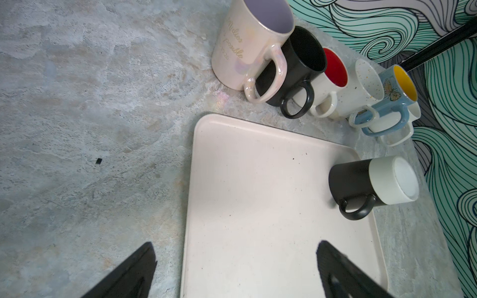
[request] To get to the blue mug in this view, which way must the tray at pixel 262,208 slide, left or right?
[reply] right
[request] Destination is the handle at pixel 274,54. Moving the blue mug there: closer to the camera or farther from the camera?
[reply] closer
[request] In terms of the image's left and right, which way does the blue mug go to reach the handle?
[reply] left
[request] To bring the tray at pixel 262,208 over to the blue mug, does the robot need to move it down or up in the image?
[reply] up
